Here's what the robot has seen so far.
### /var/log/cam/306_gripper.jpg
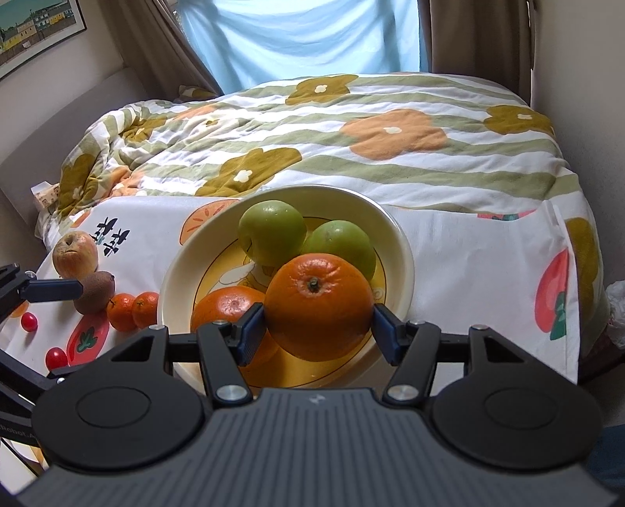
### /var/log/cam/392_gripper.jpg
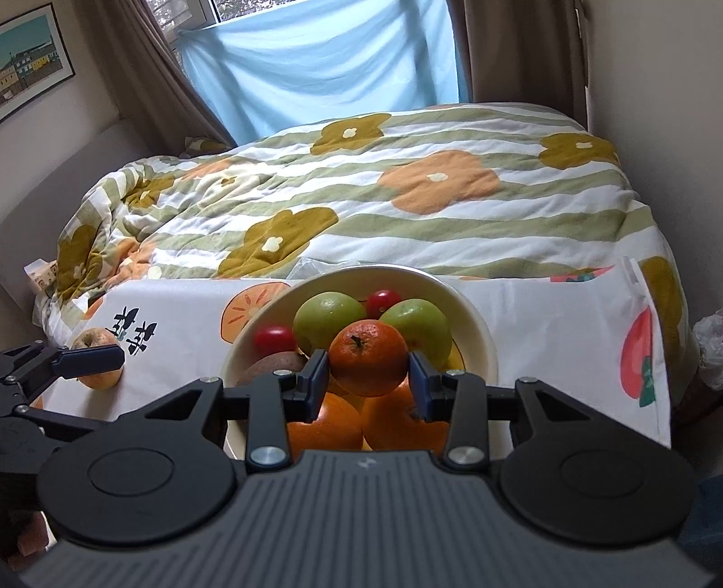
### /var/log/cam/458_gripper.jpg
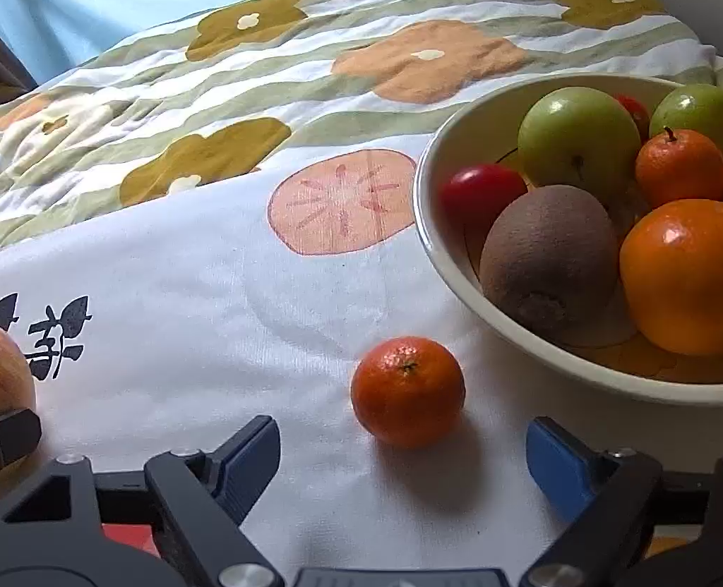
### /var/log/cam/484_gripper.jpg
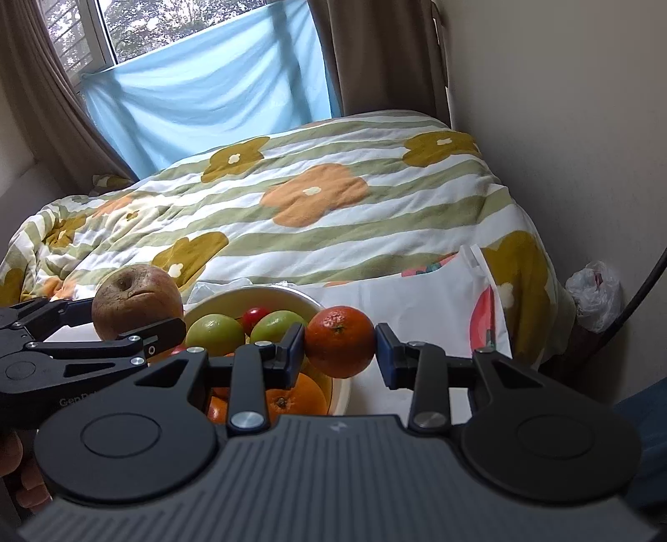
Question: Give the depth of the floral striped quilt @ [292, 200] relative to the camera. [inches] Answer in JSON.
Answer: {"result_in": 31.9}

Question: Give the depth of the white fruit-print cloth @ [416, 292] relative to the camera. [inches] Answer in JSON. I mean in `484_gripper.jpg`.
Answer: {"result_in": 11.8}

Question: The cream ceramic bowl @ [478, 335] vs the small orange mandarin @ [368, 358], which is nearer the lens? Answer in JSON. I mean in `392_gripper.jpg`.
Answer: {"result": "small orange mandarin"}

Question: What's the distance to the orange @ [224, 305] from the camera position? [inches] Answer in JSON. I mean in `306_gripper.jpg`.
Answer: {"result_in": 7.0}

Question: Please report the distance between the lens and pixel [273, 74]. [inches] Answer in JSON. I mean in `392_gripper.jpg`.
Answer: {"result_in": 53.6}

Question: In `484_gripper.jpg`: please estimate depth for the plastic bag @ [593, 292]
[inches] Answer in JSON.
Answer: {"result_in": 19.9}

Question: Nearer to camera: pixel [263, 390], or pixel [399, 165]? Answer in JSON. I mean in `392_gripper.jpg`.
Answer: {"result": "pixel [263, 390]"}

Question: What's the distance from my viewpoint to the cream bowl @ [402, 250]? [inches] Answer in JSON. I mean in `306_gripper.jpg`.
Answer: {"result_in": 7.9}

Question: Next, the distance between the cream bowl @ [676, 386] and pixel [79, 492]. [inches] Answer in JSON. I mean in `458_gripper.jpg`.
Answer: {"result_in": 5.9}

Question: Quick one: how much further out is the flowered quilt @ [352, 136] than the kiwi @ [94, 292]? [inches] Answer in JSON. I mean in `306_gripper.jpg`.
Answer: {"result_in": 19.6}

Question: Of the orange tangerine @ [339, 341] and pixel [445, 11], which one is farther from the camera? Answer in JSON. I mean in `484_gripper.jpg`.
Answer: {"result": "pixel [445, 11]"}

